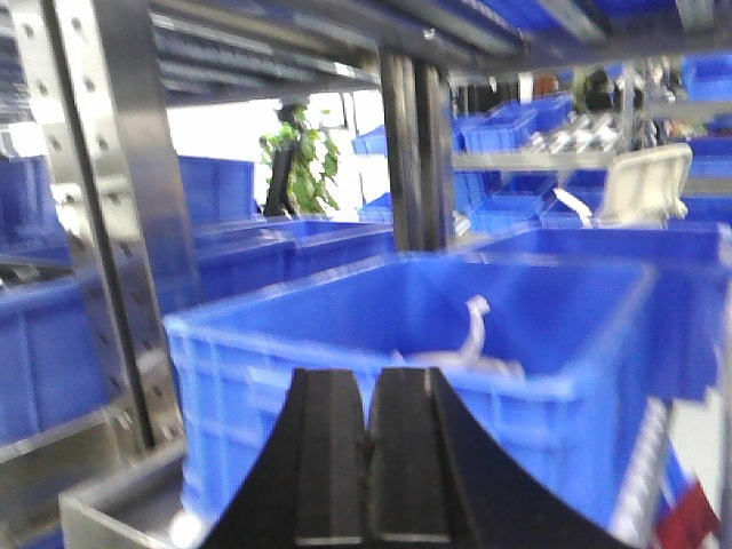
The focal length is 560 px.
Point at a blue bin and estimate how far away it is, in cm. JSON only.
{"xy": [54, 383], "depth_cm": 58.6}
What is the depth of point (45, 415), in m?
0.582
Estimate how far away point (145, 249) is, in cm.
51.7
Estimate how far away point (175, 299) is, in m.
0.546
